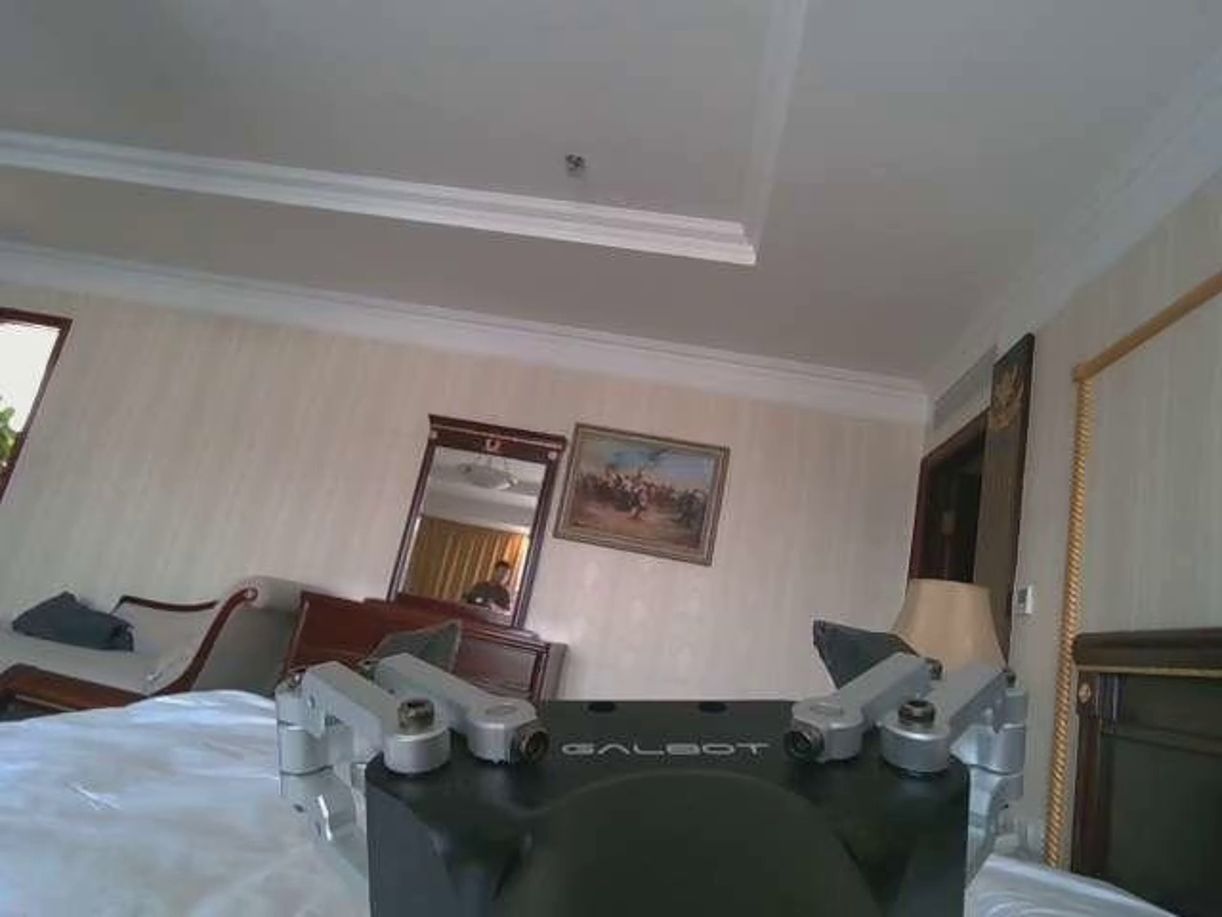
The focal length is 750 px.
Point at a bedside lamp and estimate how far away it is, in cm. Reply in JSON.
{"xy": [944, 621], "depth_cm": 214.3}
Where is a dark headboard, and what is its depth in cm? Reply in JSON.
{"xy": [1148, 801], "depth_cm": 144.5}
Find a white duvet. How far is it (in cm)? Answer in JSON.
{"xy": [142, 810], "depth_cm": 92.0}
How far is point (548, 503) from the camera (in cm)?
367.0
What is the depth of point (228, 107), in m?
2.776
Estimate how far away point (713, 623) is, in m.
3.488
